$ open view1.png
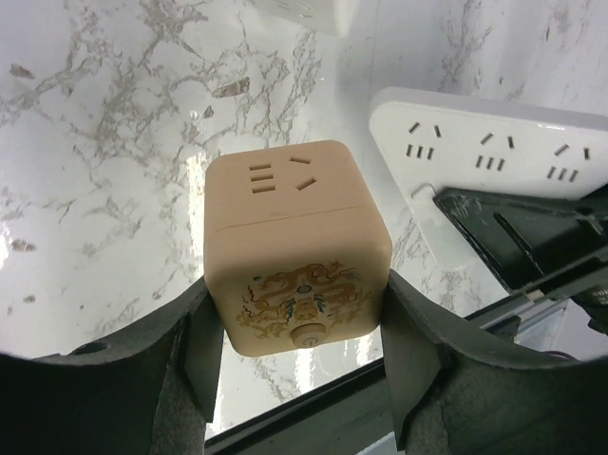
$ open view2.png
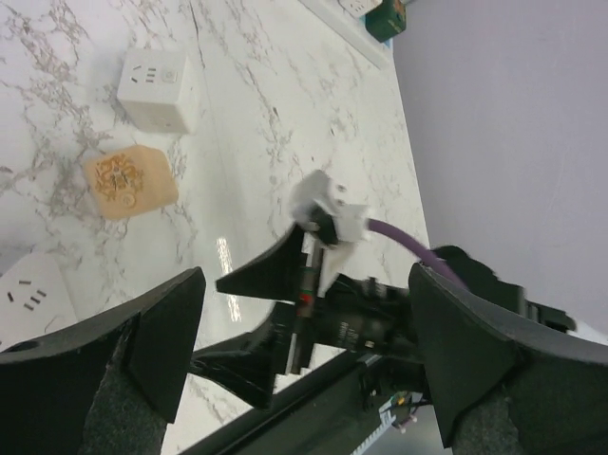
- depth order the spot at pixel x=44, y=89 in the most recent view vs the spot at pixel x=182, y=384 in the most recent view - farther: The spot at pixel x=44, y=89 in the most recent view.
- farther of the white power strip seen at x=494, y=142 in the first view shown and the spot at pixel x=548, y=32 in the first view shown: The spot at pixel x=548, y=32 in the first view shown.
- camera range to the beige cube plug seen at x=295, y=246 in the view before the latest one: 0.103 m.
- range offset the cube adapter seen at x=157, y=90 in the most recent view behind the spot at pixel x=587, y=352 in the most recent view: 0.279 m.
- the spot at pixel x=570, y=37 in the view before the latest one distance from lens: 0.412 m.
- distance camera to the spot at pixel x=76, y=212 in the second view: 0.346 m.
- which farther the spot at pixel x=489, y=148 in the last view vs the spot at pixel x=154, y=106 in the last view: The spot at pixel x=489, y=148 in the last view.
